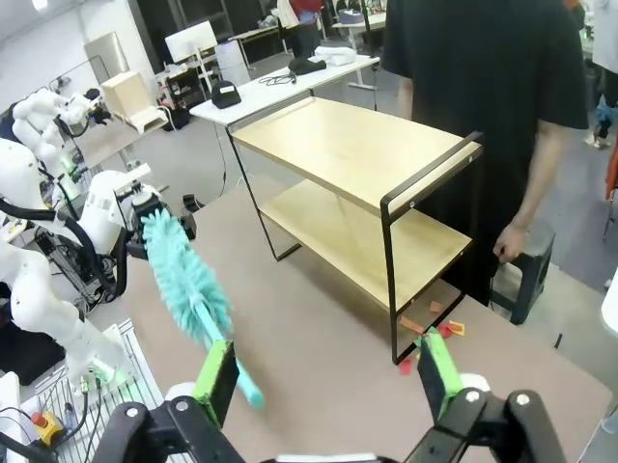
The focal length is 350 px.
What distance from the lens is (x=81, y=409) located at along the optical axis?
75.7 cm

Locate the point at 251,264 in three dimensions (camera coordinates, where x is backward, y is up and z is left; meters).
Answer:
(-0.864, -0.064, 0.141)

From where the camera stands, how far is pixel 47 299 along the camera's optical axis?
63.0cm

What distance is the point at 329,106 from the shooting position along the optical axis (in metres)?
0.642

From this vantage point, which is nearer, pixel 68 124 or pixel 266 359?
pixel 266 359

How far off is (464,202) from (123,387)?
1.027 meters

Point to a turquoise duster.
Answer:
[188, 280]

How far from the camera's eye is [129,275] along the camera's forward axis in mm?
948

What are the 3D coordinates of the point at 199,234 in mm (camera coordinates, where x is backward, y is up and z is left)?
(-1013, 13, 325)

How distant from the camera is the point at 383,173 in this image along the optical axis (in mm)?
428

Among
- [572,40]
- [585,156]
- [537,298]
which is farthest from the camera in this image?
[585,156]

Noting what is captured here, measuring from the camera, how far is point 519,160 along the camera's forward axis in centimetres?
65.8

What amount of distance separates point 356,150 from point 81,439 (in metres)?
0.991

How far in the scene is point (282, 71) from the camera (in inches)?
88.81

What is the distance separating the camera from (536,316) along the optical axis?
1.407 meters

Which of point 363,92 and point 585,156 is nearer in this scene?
point 585,156

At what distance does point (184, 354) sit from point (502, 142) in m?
0.825

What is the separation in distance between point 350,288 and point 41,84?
6625 millimetres
